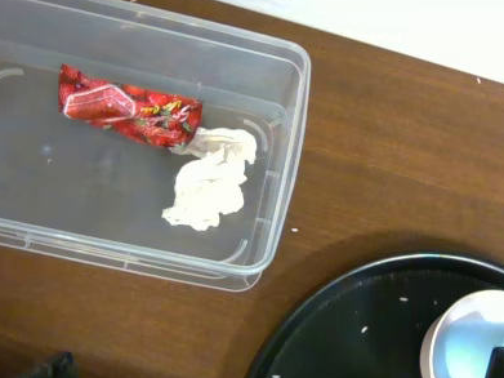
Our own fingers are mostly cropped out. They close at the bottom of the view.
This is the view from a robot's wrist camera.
Query: How far is the red wrapper in front of your fingers, counting only the direction they point, in millimetres? No need to be exact.
Result: 313
Query: Is the red wrapper leftward or rightward of the gripper?
Result: left
Query: Looking at this photo, what's the depth of the round black tray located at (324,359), in millimetres? No need to be exact.
Result: 359
Query: lateral offset of the round black tray from the end effector's fingertips. In millimetres, please. No need to be exact. Use signs: + is left.
Result: -32
